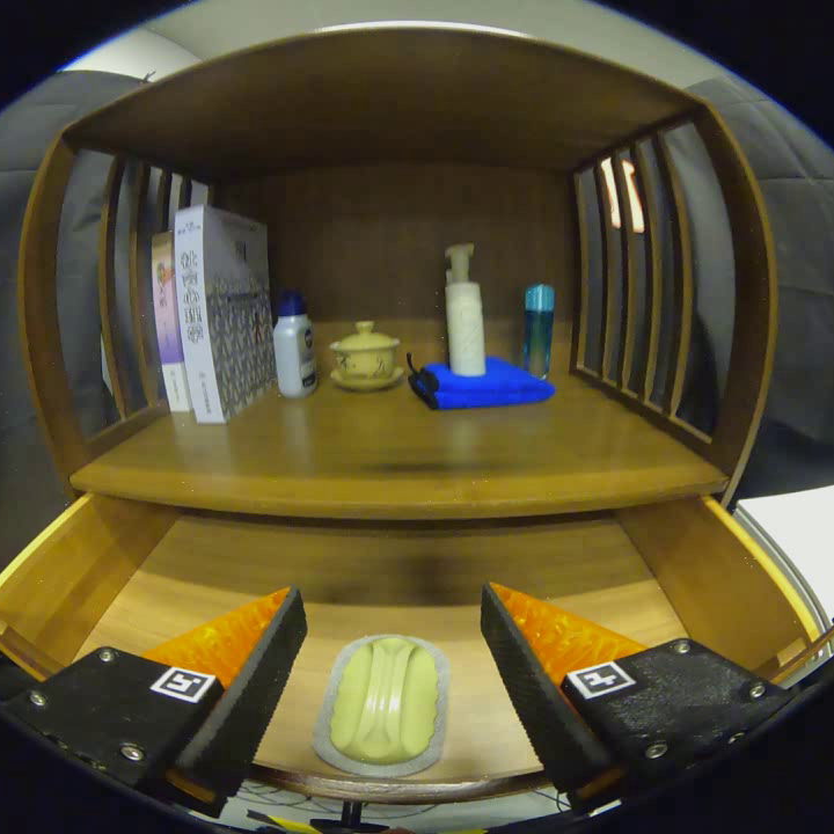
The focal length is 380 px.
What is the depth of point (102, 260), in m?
0.236
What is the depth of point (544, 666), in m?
0.078
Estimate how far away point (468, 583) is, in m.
0.274
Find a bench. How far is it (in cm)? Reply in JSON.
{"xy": [396, 463], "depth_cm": 25.6}
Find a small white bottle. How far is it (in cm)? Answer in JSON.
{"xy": [294, 345], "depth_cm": 38.0}
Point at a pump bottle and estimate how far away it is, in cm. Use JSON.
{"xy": [463, 313], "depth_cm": 40.9}
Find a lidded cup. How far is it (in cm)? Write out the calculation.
Pixel: (365, 353)
Opposite edges: (334, 356), (396, 356)
Span in pixels = 396 − 334 = 62 px
Physical span ≈ 6.8 cm
Depth = focal length × physical span / span in pixels = 380 × 6.8 / 62 = 41.7 cm
